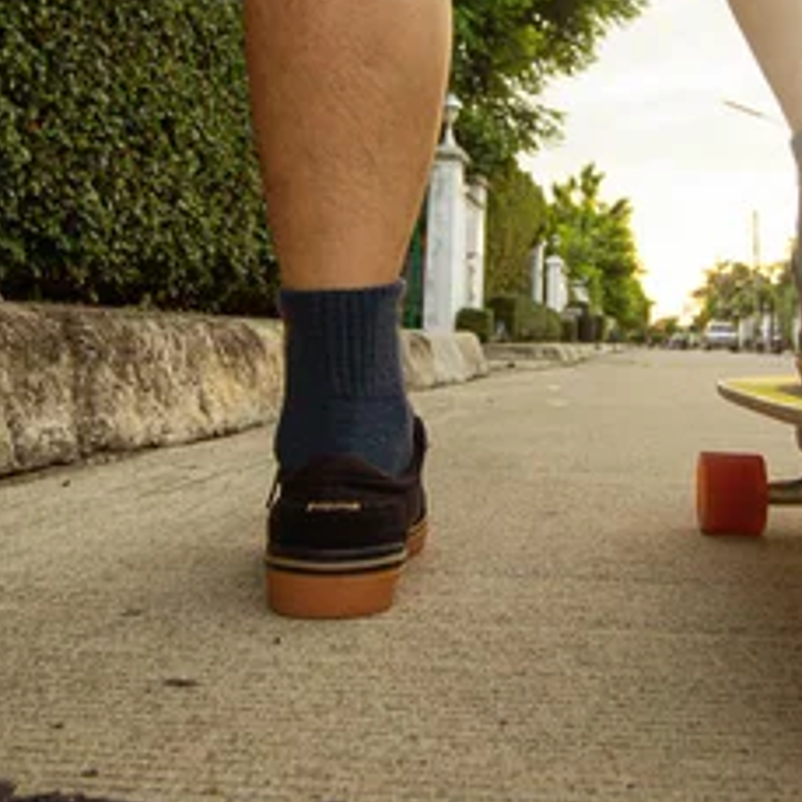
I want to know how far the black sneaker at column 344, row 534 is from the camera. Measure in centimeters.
about 74.6cm

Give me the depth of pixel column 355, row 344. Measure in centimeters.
about 78.2cm

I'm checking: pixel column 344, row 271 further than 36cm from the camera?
yes

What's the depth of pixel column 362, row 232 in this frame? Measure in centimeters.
about 78.5cm

